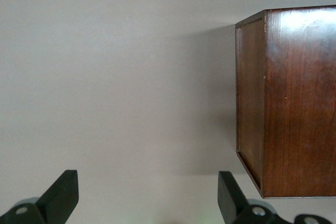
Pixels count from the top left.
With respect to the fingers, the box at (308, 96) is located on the right.
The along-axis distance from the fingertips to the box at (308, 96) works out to 25.3 centimetres.
